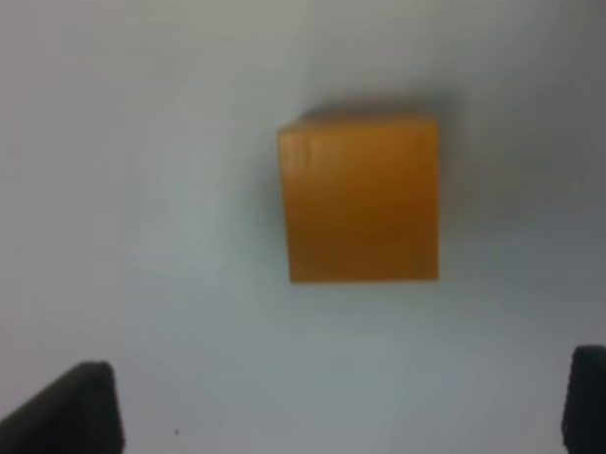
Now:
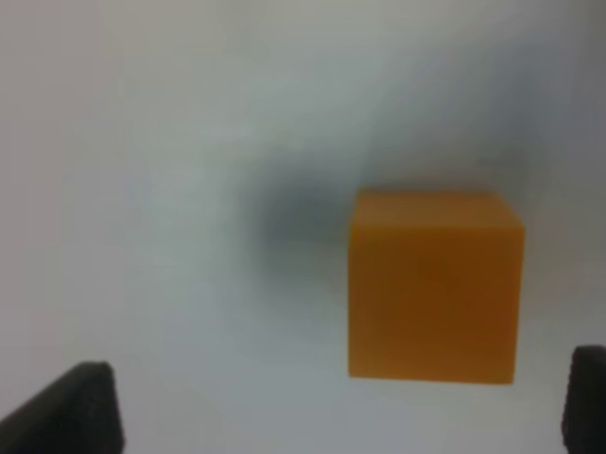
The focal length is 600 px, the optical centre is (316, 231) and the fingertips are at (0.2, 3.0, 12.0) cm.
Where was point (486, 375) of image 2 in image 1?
[414, 270]
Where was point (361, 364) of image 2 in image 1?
[301, 269]
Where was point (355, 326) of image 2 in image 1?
[294, 236]
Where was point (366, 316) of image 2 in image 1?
[303, 225]
